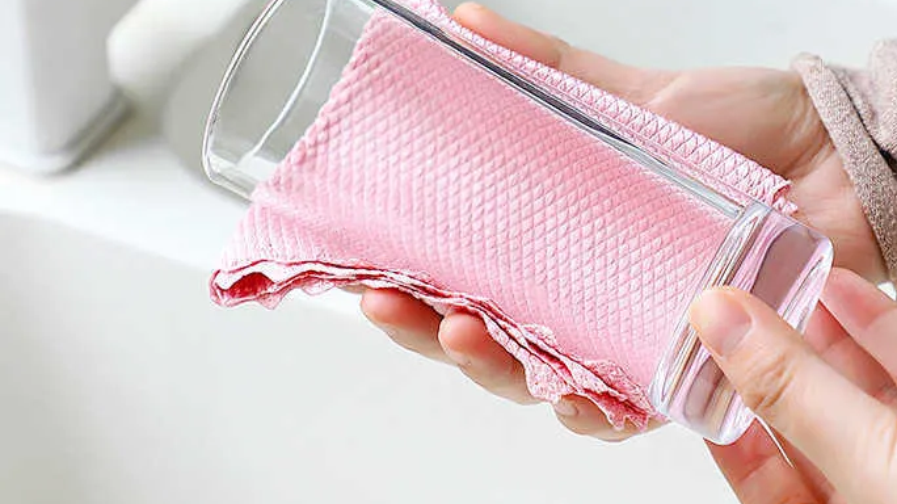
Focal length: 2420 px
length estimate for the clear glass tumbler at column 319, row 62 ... 0.146 m
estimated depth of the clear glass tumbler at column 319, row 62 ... 0.566 m
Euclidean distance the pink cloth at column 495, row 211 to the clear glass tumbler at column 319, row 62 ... 0.055 m
